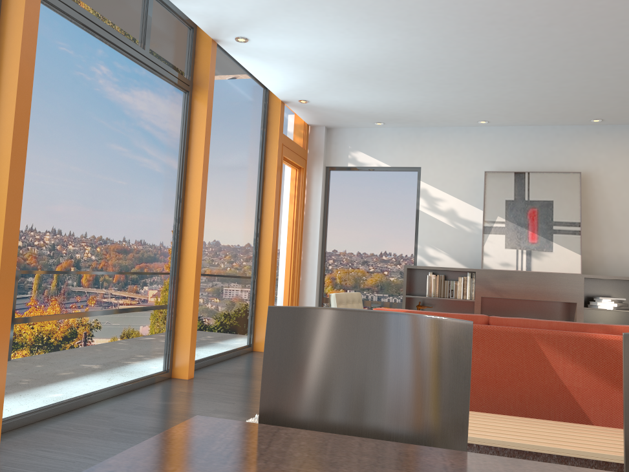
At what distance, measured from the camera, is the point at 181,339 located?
17.1 feet

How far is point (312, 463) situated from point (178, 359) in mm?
4412

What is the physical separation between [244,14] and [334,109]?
285 centimetres

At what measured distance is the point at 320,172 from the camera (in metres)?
8.39

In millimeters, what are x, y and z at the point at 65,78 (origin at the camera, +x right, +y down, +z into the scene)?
(-1646, -1041, 3791)

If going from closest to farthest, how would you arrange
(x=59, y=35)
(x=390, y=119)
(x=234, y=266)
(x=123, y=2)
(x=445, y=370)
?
(x=445, y=370) → (x=59, y=35) → (x=123, y=2) → (x=234, y=266) → (x=390, y=119)

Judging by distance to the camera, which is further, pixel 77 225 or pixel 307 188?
pixel 307 188

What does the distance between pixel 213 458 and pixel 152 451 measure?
117 millimetres

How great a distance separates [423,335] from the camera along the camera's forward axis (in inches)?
53.2

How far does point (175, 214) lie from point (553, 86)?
13.7ft

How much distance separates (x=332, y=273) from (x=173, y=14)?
14.7 feet

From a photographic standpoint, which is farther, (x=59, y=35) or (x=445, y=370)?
(x=59, y=35)

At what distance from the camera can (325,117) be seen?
792cm

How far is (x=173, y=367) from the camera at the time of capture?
206 inches

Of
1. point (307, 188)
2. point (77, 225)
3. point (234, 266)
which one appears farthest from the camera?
point (307, 188)

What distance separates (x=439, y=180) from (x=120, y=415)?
553 centimetres

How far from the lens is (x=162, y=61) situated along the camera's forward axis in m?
4.91

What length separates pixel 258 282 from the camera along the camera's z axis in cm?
713

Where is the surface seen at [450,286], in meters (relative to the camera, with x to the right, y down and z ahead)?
(1.75, 0.65, 7.37)

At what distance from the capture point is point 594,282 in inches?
286

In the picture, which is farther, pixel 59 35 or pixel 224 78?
pixel 224 78

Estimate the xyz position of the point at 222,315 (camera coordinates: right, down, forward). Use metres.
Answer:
(-1.00, 0.87, 6.28)

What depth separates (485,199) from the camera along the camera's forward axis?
25.1ft
